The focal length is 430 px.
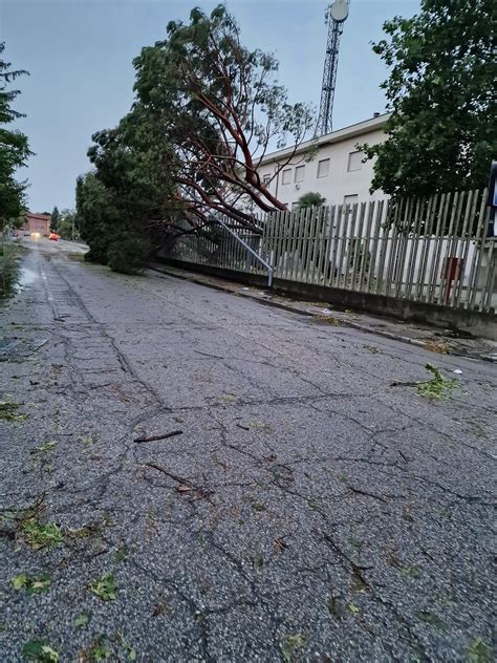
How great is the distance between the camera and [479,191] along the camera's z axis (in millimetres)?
8258

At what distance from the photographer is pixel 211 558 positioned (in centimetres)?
190

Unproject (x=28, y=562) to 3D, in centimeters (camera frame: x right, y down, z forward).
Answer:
(-92, 96, 179)

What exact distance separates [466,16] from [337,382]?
8.75 m

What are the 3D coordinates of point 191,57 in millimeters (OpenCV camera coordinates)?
(-2179, -10458, 16375)

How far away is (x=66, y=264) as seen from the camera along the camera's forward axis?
68.0ft

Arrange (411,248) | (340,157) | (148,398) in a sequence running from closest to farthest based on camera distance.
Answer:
1. (148,398)
2. (411,248)
3. (340,157)

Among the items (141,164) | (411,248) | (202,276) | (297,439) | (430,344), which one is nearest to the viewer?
(297,439)

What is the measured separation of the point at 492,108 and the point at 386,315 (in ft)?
15.8

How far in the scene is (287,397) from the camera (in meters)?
4.10

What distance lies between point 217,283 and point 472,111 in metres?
10.5

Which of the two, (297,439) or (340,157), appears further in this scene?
(340,157)

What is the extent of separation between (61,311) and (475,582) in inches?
310

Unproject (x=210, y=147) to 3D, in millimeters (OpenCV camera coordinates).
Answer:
(-1717, -8257, 19266)

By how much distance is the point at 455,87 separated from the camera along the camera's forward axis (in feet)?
29.5

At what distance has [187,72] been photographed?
16375 millimetres

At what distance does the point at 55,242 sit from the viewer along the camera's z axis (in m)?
60.7

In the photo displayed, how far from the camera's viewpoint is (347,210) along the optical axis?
11711 mm

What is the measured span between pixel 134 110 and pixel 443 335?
1609 centimetres

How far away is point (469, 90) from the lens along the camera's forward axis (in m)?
8.75

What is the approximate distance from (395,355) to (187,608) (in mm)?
5586

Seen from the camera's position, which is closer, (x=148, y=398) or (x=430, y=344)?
(x=148, y=398)
